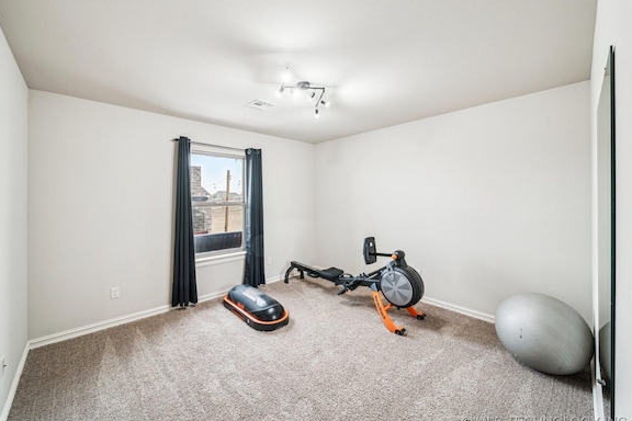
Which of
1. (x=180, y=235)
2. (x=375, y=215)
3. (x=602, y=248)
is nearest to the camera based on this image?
(x=602, y=248)

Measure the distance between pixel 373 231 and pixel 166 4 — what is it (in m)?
3.63

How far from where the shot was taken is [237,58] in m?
2.06

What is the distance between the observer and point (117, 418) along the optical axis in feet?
6.07

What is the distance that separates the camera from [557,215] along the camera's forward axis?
275 cm

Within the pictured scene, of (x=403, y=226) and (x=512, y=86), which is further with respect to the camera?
(x=403, y=226)

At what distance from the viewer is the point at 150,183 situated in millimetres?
3344

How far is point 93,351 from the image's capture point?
8.49 feet

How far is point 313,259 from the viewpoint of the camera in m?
5.26

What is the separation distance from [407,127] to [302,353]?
10.1 feet

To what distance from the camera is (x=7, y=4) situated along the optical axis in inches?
57.6

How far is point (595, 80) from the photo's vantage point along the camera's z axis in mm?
1915

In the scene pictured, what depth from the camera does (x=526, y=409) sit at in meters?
1.92

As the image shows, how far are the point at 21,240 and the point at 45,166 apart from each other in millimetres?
755

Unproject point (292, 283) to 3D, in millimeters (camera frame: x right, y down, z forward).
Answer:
(-379, 1164, 4542)

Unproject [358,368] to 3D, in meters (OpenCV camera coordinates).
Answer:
(0.35, 1.30, 2.36)

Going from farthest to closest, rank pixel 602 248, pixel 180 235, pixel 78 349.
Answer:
pixel 180 235 → pixel 78 349 → pixel 602 248

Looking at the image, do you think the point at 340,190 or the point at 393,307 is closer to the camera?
the point at 393,307

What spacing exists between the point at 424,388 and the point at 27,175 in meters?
3.90

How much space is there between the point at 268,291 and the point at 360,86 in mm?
3059

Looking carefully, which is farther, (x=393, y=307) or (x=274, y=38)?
(x=393, y=307)

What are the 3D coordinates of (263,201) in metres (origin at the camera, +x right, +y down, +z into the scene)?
(-0.84, -0.16, 4.51)

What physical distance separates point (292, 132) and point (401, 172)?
5.76 ft
